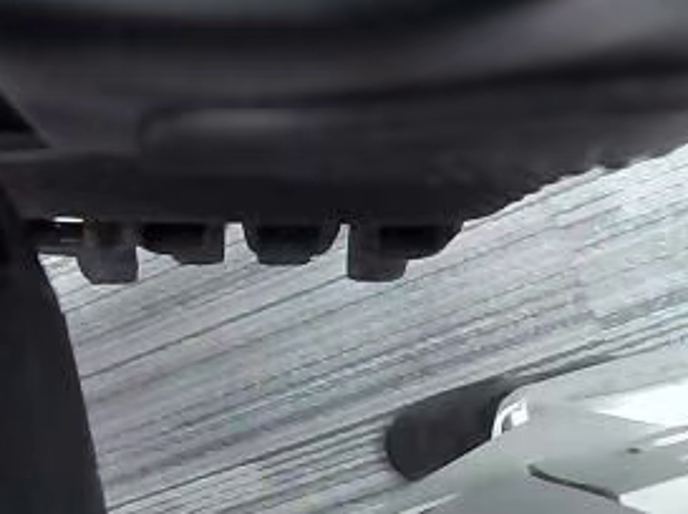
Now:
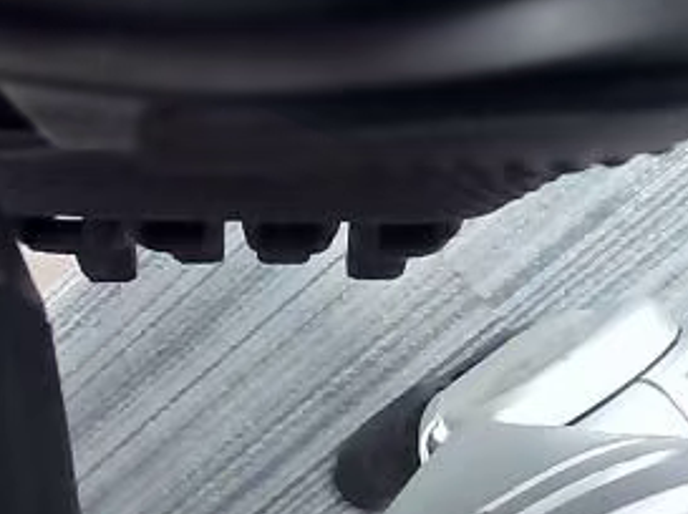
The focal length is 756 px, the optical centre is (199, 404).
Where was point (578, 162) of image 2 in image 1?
on the gripper
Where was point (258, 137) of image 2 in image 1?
on the gripper
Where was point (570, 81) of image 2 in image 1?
on the gripper
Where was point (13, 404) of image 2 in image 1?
on the gripper
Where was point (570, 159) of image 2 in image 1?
on the gripper
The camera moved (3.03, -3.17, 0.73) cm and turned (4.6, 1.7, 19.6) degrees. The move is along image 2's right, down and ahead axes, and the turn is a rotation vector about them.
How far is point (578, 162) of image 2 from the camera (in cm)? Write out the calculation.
Same point in image 1: it moves with the camera, so can't triangulate
Depth ~ 7.0 cm
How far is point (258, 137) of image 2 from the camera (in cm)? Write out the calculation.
Same point in image 1: it moves with the camera, so can't triangulate
Depth ~ 6.4 cm
